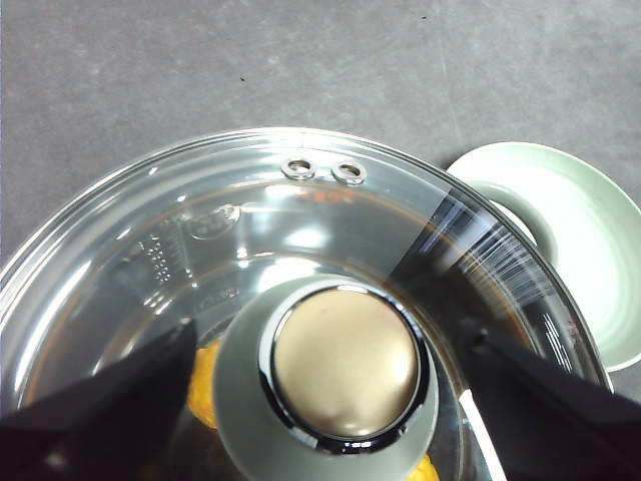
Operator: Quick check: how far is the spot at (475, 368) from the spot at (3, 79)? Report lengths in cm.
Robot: Approximately 43.2 cm.
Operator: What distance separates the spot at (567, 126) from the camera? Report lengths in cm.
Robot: Roughly 45.7 cm from the viewpoint.
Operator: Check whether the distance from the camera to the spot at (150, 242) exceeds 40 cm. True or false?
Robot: false
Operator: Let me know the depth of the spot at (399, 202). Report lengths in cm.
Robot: I'd estimate 21.7 cm.
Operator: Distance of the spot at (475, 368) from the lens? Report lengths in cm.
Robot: Estimated at 12.0 cm.
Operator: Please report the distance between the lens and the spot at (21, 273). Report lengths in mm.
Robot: About 170 mm from the camera.
